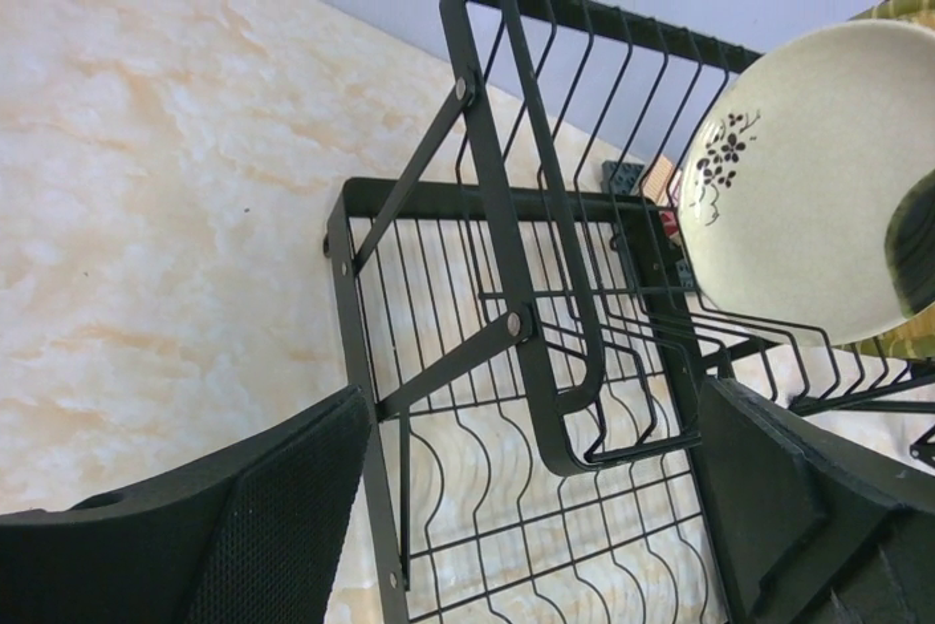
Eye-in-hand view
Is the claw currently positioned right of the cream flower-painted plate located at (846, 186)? nope
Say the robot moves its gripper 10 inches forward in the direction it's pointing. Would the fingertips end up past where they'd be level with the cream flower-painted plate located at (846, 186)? yep
